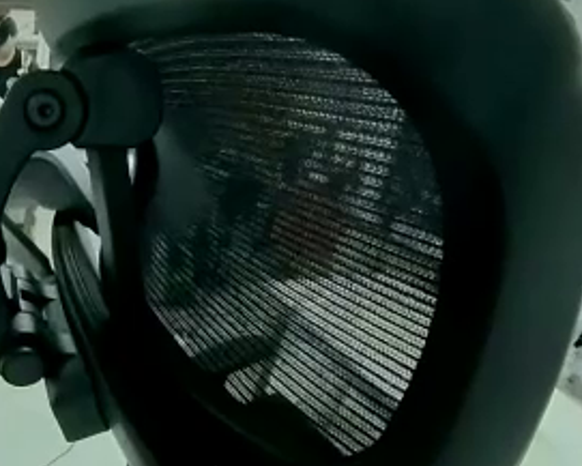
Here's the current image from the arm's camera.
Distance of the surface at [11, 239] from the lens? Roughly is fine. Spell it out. Twenty centimetres
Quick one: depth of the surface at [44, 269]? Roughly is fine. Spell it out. Twenty-one centimetres
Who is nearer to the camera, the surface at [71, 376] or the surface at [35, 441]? The surface at [71, 376]
